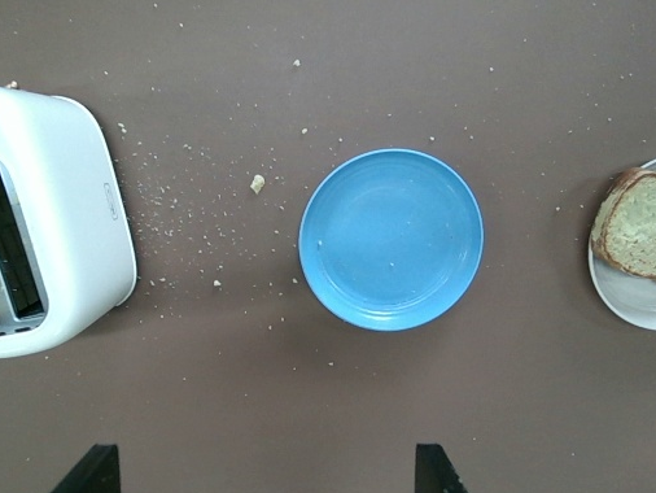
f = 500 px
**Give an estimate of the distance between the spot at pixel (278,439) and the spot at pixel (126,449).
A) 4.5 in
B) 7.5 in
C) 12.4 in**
B) 7.5 in

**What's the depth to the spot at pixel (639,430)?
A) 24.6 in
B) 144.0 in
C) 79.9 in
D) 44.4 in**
A) 24.6 in

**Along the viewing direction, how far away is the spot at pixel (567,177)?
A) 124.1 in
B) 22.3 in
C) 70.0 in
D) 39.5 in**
B) 22.3 in

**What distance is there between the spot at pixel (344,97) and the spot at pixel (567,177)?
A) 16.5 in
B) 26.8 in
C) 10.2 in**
C) 10.2 in

